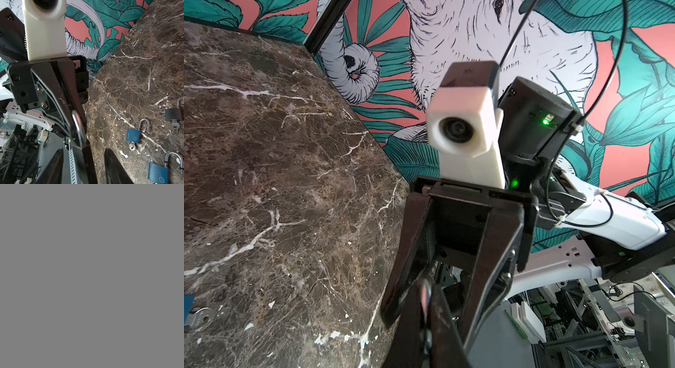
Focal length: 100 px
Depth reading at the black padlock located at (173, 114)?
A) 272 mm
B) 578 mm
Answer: A
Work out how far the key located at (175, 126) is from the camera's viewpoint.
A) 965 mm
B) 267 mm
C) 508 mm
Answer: B
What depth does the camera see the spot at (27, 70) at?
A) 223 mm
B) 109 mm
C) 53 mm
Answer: B
